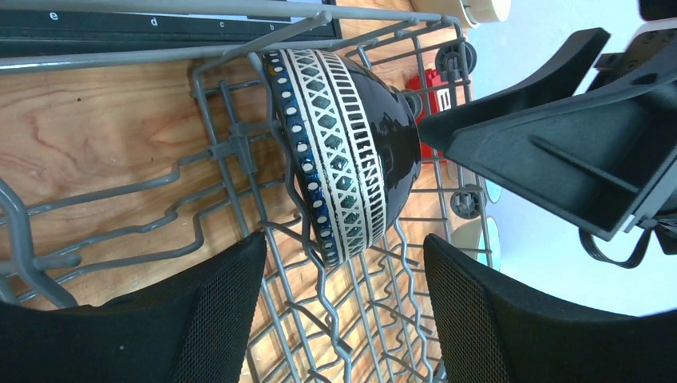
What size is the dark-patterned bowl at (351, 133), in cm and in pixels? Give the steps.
True size: about 8.2 cm
Edge pixels: (327, 51), (381, 236)
Apparent size = sqrt((381 - 327)^2 + (236 - 51)^2) = 193 px
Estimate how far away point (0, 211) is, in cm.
12.1
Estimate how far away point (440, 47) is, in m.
0.261
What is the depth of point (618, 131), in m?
0.150
